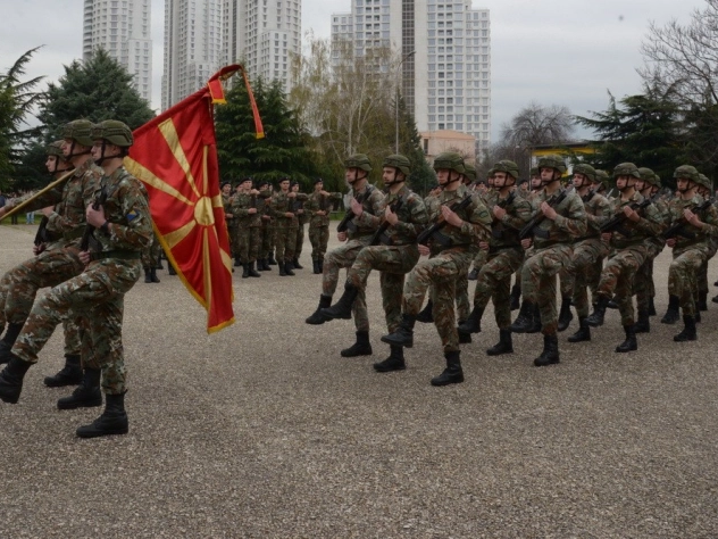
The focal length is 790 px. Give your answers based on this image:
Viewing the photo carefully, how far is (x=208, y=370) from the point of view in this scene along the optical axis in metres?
7.40

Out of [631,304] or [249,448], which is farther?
[631,304]

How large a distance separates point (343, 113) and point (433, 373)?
4359 centimetres

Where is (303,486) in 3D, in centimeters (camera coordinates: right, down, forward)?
(-31, 122, 444)

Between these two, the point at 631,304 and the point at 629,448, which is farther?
the point at 631,304

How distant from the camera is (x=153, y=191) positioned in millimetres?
6715

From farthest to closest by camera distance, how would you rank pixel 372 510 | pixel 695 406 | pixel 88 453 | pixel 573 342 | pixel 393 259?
pixel 573 342
pixel 393 259
pixel 695 406
pixel 88 453
pixel 372 510

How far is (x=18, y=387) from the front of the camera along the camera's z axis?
17.1ft

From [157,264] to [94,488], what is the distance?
1134 cm

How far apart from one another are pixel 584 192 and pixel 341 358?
14.9ft

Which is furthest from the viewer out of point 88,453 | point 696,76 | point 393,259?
point 696,76

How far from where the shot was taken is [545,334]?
8.05m

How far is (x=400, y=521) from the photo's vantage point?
13.0ft

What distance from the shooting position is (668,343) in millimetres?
9191

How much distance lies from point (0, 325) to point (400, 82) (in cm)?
4895

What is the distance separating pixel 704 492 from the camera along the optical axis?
14.6 ft

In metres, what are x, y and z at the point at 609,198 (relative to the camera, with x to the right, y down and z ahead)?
(3.29, -0.93, 10.41)

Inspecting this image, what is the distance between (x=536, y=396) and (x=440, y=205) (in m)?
2.09

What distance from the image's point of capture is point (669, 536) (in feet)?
12.7

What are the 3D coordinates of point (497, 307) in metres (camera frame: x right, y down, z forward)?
(1.50, 0.41, 8.58)

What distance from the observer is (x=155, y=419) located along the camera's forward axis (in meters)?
5.72

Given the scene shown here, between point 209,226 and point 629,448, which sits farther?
point 209,226

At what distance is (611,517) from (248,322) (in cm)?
676
